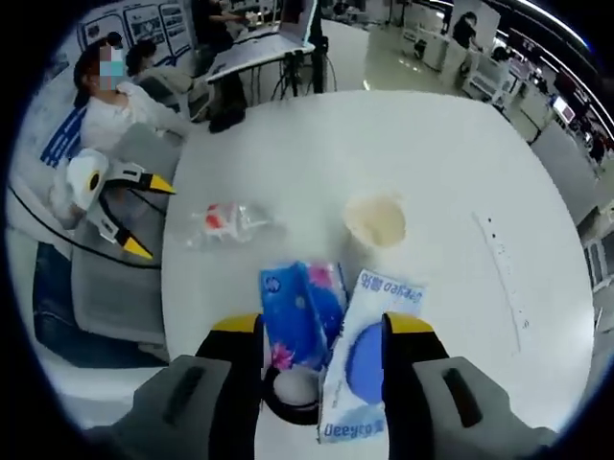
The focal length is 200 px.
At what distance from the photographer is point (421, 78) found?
2.266m

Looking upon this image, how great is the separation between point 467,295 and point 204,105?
1.896 meters

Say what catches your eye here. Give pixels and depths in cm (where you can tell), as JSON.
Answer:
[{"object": "blue tissue pack", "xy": [297, 311], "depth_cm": 22.0}, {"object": "blue-and-white wipes pack", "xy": [369, 355], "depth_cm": 18.1}, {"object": "clear water bottle", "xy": [230, 220]}, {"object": "thin white strip", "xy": [499, 259]}, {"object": "paper cup", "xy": [376, 220], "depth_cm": 21.1}, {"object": "white round table", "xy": [317, 144], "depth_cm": 38.2}]

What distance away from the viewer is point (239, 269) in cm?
27.2

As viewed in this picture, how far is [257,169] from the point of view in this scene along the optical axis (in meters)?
0.359

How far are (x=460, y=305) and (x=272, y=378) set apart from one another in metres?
0.280

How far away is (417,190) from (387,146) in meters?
0.118

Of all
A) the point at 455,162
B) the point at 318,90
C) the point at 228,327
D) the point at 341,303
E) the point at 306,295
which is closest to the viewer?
the point at 228,327

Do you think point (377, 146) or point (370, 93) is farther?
point (370, 93)

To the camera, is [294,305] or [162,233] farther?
[162,233]

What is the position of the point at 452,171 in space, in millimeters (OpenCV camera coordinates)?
(281, -112, 345)

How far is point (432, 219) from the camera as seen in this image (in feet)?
0.972

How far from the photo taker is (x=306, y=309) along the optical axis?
0.706ft

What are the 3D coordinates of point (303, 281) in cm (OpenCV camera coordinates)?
(-1.5, 6.2, 21.4)

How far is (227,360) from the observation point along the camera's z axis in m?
0.061

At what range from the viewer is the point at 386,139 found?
0.386 m

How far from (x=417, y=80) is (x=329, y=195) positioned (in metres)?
3.230

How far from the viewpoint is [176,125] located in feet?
2.230
